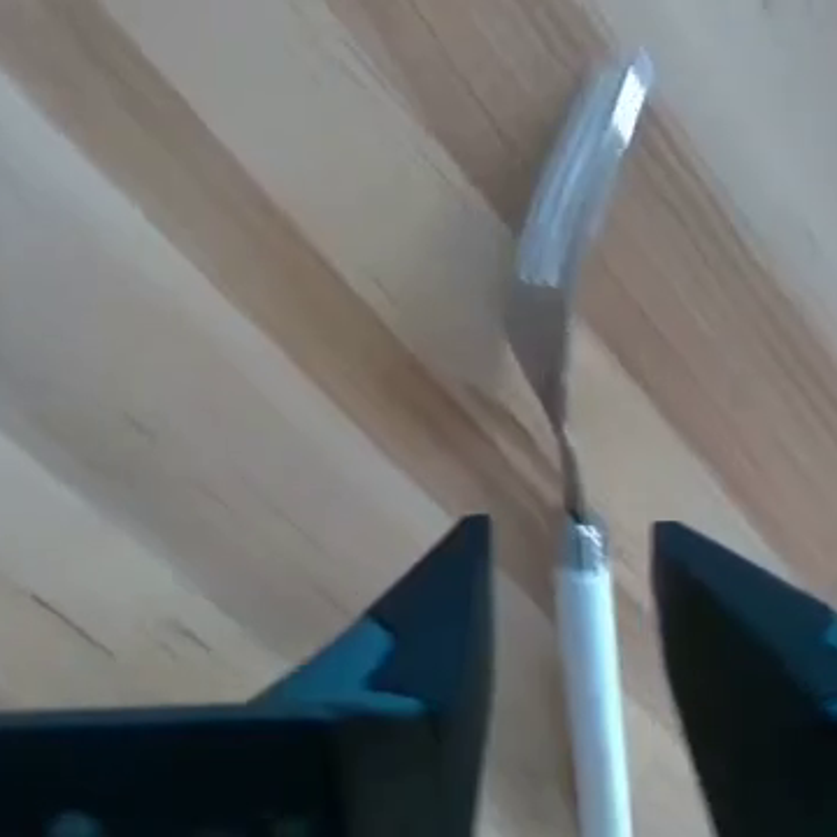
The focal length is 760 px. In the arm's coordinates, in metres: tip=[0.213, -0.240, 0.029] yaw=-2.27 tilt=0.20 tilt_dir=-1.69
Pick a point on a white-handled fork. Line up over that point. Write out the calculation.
White-handled fork: pixel (563, 442)
Where the gripper would land: (540, 462)
Gap right in the picture ≈ 0.005 m
Gap up in the picture ≈ 0.004 m
Picture right, in the arm's axes = (cos(yaw), sin(yaw)) = (cos(-2.27), sin(-2.27)) = (-0.644, -0.765)
Picture up, in the arm's axes = (-sin(yaw), cos(yaw)) = (0.765, -0.644)
Move = gap right * picture right + gap up * picture up = 0.005 * (-0.644, -0.765) + 0.004 * (0.765, -0.644) = (0.000, -0.006) m
New position = tip + move = (0.213, -0.240) + (0.000, -0.006) = (0.213, -0.246) m
Length of the move = sqrt(0.000^2 + (-0.006)^2) = 0.006 m
Lined up before moving (within 0.02 m)? 0.006 < 0.02, so yes
